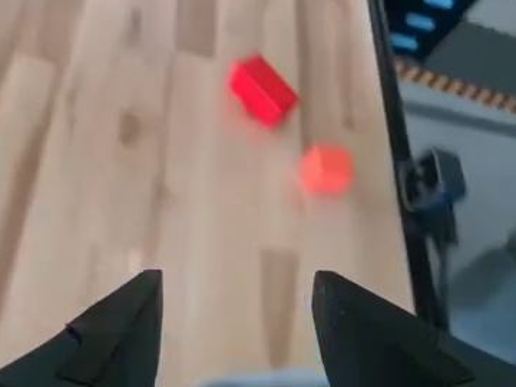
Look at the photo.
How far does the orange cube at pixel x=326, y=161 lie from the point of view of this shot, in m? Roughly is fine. 0.39 m
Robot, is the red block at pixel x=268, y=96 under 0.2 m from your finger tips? nope
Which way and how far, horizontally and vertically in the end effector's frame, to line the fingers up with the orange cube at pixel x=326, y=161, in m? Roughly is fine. right 0.09 m / down 0.04 m
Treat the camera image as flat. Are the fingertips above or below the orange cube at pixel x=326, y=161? below
